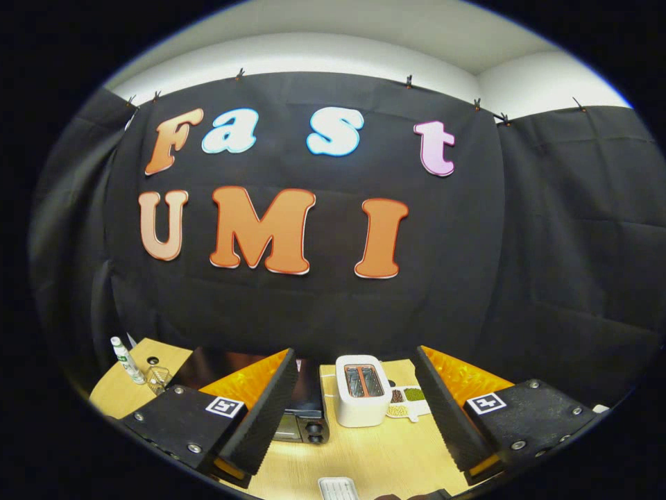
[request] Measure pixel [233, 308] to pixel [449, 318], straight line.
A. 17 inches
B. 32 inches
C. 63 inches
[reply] B.
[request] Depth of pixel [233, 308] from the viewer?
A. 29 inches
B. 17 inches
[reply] A.
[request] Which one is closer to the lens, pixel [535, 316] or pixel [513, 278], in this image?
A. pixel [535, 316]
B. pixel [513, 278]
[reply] A.
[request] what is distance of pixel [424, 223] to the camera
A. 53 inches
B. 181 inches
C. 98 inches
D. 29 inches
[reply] D.
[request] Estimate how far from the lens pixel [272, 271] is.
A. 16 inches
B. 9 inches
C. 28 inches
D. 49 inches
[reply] C.
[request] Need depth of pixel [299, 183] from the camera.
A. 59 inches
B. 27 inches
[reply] B.
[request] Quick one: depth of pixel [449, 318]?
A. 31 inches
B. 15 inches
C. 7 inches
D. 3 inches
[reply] A.
